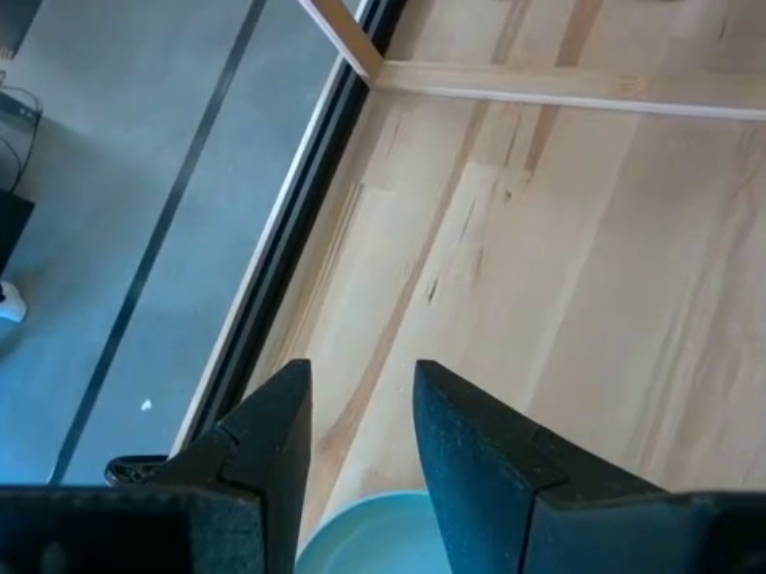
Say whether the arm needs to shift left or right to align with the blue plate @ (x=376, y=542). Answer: right
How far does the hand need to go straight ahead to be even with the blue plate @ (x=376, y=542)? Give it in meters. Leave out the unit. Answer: 0.136
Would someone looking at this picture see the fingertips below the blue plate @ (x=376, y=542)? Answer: no
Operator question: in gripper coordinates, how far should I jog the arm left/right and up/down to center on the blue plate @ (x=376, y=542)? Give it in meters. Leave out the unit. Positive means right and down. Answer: 0.021, 0.181
